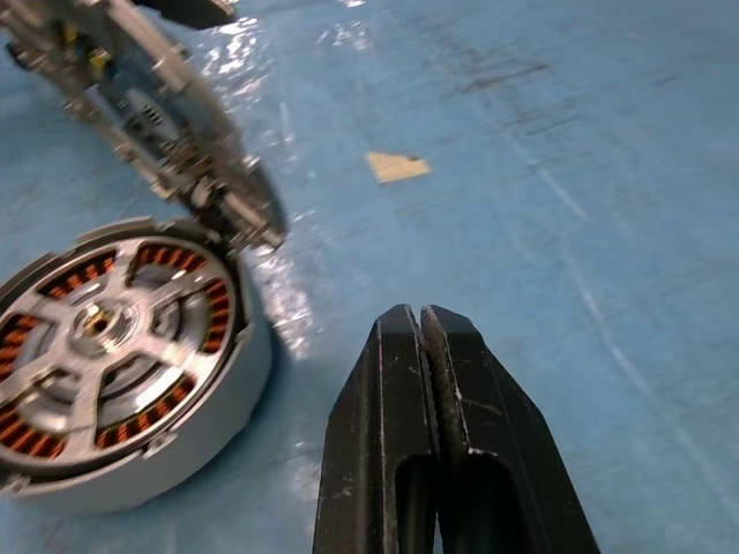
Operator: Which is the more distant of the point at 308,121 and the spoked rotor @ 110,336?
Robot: the point at 308,121
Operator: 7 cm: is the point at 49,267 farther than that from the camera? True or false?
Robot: true
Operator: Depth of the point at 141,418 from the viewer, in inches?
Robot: 4.8 in
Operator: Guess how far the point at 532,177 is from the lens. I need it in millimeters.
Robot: 209 mm
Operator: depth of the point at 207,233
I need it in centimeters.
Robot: 16.0 cm
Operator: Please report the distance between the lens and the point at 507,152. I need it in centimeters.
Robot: 22.4 cm
